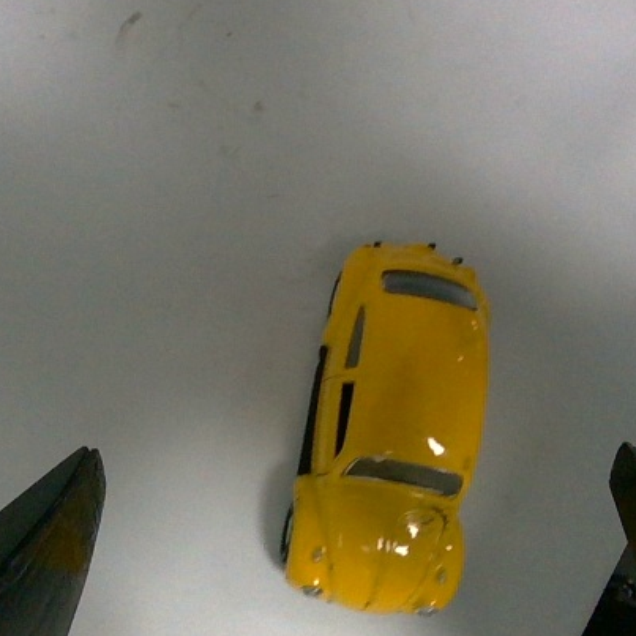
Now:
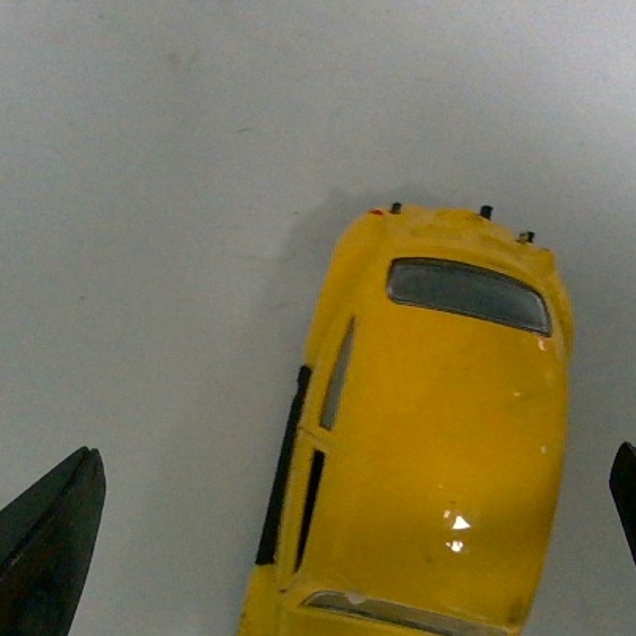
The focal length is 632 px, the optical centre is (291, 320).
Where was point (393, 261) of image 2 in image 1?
[383, 272]
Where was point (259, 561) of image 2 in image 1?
[304, 464]
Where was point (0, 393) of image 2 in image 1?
[115, 371]
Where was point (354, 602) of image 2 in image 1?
[378, 461]
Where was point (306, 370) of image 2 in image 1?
[324, 348]
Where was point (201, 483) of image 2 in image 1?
[256, 426]
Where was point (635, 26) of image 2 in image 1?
[513, 132]
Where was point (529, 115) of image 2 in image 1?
[452, 187]
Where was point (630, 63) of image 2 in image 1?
[511, 155]
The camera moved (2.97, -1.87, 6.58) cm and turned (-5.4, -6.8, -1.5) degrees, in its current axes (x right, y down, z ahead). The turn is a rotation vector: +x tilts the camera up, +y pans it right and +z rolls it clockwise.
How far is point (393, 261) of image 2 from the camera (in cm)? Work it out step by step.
Same point in image 1: (383, 272)
Lens distortion: small
Corrected for the turn = (383, 272) rotated by (5.4, 6.8, 1.5) degrees = (465, 213)
Disparity in x = 465 - 393 = 72 px
Pixels from centre = 465 - 291 = 174 px
Depth = (focal length × move right - pixels from centre × move ahead) / disparity = (632 × 2.97 - 174 × 6.58) / 72 = (1877.04 - 1144.92) / 72 = 732.12 / 72 = 10.2 cm
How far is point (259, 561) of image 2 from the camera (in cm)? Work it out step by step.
Same point in image 1: (304, 464)
Lens distortion: small
Corrected for the turn = (304, 464) rotated by (5.4, 6.8, 1.5) degrees = (376, 405)
Disparity in y = 405 - 561 = -156 px
Pixels from centre = 405 - 320 = 85 px
Depth = (focal length × move down - pixels from centre × move ahead) / disparity = (632 × (-1.87) - 85 × 6.58) / (-156) = (-1181.84 - 559.3) / (-156) = -1741.14 / (-156) = 11.2 cm
